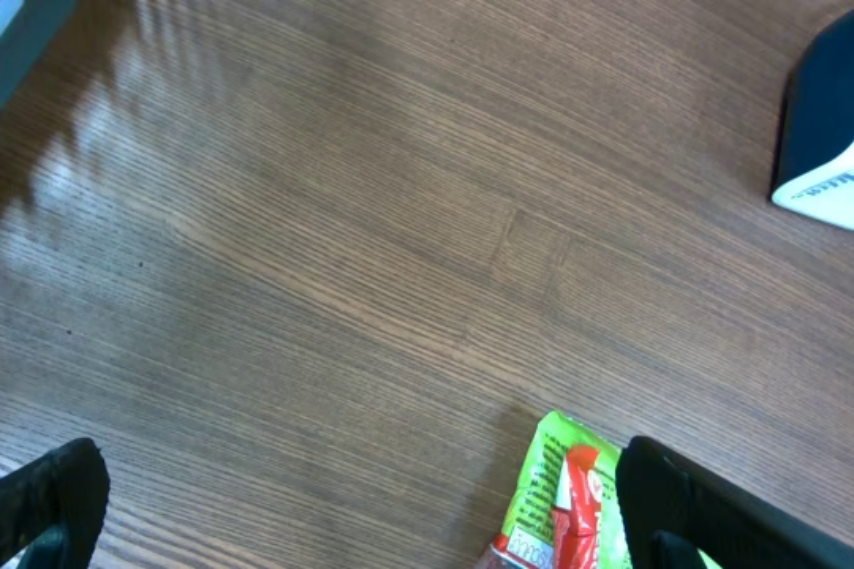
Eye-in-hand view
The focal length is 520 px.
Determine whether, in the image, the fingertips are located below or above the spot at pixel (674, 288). below
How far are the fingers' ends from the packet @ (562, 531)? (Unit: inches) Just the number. 7.8
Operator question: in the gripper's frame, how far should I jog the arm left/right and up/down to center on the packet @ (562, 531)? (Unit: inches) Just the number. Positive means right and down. 3.7, 5.6
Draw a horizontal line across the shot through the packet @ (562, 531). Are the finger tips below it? no
